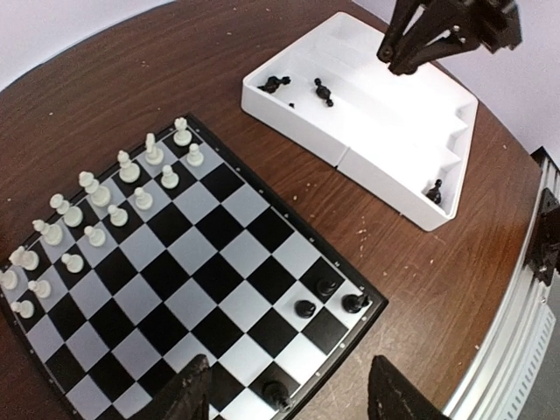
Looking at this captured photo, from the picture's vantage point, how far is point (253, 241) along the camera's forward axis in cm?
25.3

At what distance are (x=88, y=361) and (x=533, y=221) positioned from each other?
1.994 feet

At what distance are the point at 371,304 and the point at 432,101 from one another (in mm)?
340

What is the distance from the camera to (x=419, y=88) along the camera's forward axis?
41.0cm

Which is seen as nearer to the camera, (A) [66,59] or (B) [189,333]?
(B) [189,333]

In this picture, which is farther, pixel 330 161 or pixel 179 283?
pixel 330 161

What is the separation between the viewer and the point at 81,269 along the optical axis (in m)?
0.211

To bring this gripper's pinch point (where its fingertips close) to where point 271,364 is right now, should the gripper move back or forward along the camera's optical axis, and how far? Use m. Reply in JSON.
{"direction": "forward", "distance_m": 0.123}

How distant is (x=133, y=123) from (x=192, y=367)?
0.300 m

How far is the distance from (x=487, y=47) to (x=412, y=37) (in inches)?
2.51

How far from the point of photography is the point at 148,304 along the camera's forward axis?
215 millimetres

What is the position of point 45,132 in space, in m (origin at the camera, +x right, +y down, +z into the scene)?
(-0.297, -0.105, 0.266)

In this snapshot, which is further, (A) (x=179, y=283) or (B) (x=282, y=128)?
(B) (x=282, y=128)

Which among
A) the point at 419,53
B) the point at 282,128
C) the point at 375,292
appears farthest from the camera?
the point at 282,128

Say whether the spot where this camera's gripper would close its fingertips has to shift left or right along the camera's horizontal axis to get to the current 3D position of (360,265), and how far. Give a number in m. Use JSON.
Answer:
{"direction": "right", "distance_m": 0.071}

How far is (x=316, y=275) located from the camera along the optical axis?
25.3cm

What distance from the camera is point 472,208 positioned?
0.345m

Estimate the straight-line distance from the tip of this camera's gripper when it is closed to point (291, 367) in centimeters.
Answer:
14.2

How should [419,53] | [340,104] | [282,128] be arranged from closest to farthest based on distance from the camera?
1. [419,53]
2. [282,128]
3. [340,104]

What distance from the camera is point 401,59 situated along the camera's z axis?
190 millimetres

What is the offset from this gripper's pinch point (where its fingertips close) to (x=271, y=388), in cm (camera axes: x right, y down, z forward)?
(-1.4, 8.0, 11.2)

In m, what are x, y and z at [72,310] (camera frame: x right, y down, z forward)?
(-0.183, 0.078, 0.196)

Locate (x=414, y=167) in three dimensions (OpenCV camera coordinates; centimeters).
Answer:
(15.8, -6.4, 34.2)

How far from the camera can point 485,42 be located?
0.159m

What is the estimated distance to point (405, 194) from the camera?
11.32 inches

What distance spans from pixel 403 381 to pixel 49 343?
268mm

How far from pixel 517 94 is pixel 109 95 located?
700 mm
